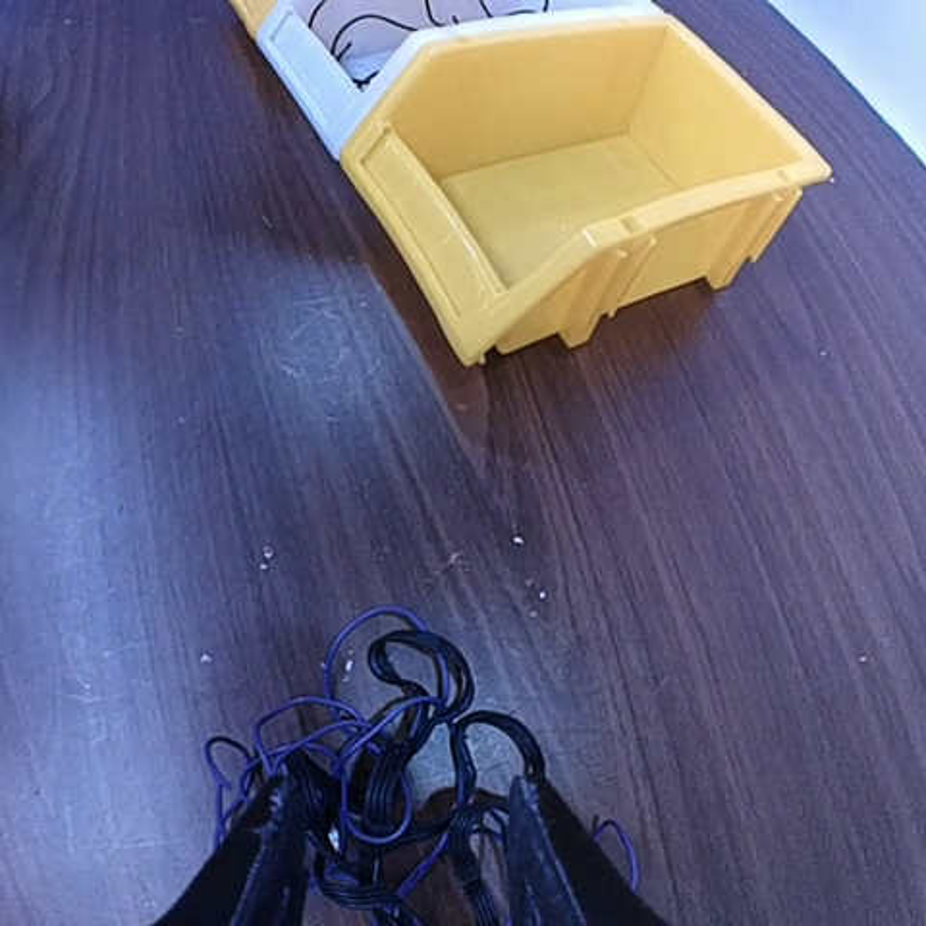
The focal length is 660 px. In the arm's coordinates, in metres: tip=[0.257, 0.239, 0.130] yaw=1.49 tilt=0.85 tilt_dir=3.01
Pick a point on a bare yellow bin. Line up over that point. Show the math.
Bare yellow bin: pixel (560, 174)
Going straight down, the gripper lands at: (383, 774)
Error right in the picture: about 0.090 m
Error up in the picture: about 0.268 m
Picture right, in the arm's axes = (cos(yaw), sin(yaw)) = (cos(1.49), sin(1.49)) = (0.081, 0.997)
Picture up, in the arm's axes = (-sin(yaw), cos(yaw)) = (-0.997, 0.081)
Move = error right * picture right + error up * picture up = 0.090 * (0.081, 0.997) + 0.268 * (-0.997, 0.081) = (-0.260, 0.111) m
Target = tip + move = (0.257, 0.239) + (-0.260, 0.111) = (-0.003, 0.350) m
Distance to move = sqrt((-0.260)^2 + 0.111^2) = 0.283 m
Already lined up (within 0.02 m)? 0.283 >= 0.02, so no
